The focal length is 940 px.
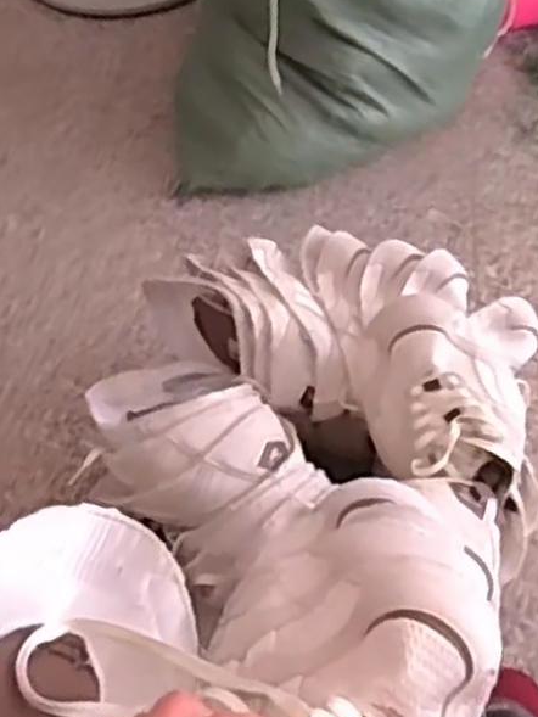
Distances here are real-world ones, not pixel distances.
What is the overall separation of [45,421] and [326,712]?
2.489ft

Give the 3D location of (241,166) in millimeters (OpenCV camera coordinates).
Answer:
(-39, -274, 1317)

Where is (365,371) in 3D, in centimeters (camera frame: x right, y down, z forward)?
(9.0, 1.1, 87.1)

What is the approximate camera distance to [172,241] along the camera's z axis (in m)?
1.295

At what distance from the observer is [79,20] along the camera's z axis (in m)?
1.642

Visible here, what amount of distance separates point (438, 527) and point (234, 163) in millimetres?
898

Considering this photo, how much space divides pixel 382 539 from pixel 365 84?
920 millimetres

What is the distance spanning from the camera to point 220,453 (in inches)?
31.87

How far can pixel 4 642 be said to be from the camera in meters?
0.469

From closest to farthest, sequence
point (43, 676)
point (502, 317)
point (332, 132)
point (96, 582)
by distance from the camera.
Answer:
point (43, 676), point (96, 582), point (502, 317), point (332, 132)

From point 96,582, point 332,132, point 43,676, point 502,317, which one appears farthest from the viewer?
point 332,132

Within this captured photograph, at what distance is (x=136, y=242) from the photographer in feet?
4.243

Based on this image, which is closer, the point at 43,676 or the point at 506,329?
the point at 43,676

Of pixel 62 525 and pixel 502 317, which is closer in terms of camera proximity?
pixel 62 525

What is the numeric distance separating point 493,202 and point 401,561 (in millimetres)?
991

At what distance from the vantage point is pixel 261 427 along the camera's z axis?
833 millimetres

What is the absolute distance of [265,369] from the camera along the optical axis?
885 millimetres

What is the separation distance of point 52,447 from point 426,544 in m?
0.706

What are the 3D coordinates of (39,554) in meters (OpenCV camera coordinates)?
(-0.116, 0.098, 0.498)

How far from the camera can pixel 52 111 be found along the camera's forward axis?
1499 mm

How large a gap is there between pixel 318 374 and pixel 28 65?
975mm

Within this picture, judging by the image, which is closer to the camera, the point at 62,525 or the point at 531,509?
the point at 62,525

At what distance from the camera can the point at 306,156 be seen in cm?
132.5
